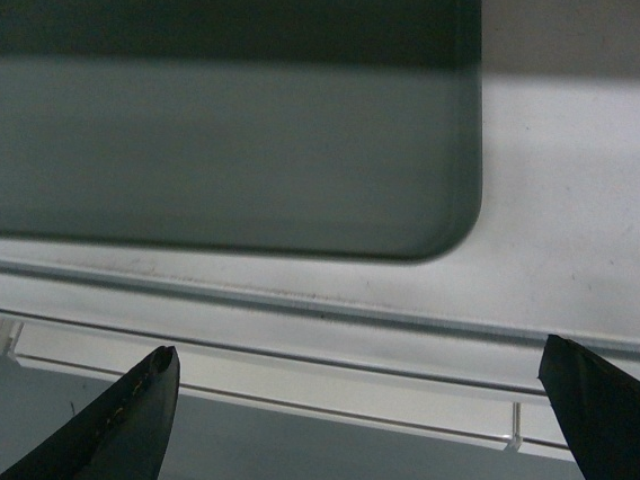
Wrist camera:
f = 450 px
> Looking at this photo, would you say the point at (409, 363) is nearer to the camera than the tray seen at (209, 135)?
yep
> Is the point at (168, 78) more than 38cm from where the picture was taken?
nope
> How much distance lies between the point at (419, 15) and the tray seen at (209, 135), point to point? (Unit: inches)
around 5.1in
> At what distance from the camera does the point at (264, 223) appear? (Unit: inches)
around 8.4in
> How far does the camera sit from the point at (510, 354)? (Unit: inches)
around 7.2in
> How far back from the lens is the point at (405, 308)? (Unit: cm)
around 19.1cm
